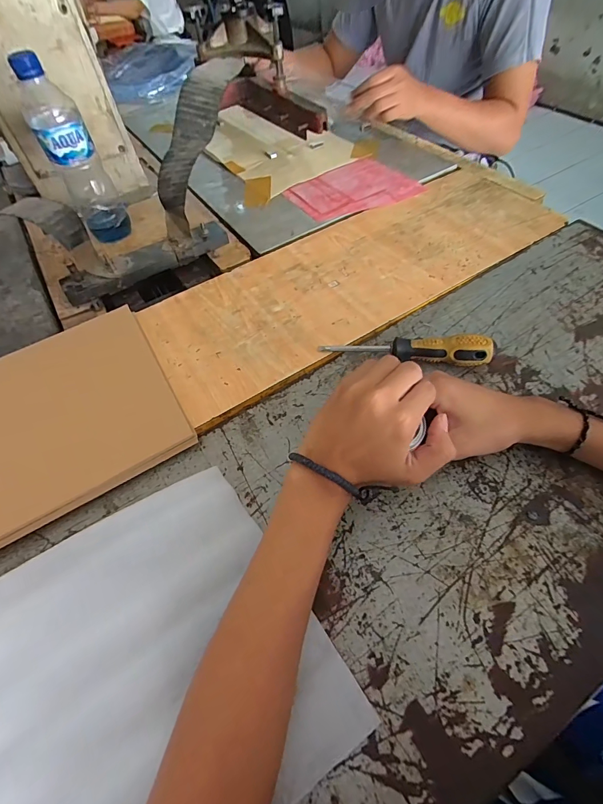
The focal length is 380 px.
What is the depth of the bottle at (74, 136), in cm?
52.7
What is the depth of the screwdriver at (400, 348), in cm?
40.5
